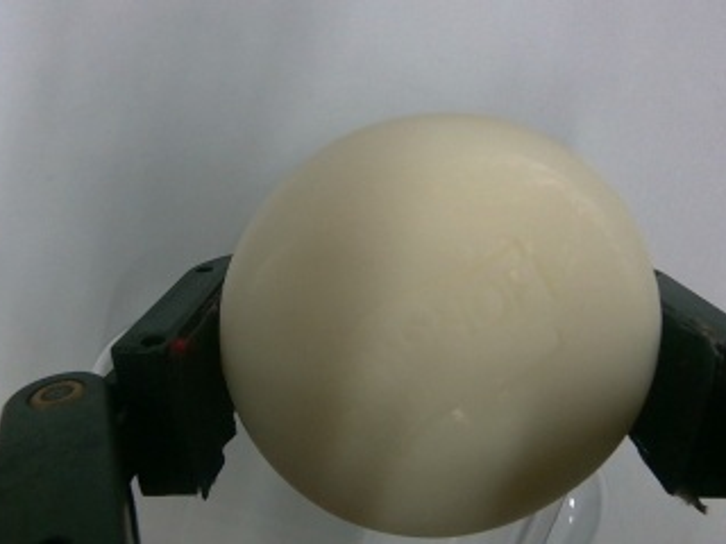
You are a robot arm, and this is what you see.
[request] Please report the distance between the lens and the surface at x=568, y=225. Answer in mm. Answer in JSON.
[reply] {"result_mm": 67}
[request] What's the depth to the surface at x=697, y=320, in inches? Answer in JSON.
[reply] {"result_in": 2.9}
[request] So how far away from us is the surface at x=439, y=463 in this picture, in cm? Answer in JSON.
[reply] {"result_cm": 7.2}
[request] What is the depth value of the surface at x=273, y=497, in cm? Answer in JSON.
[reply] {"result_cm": 15.0}
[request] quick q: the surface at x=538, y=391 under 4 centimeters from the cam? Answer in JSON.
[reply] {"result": false}
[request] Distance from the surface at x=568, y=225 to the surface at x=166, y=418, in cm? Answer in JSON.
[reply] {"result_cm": 6.2}
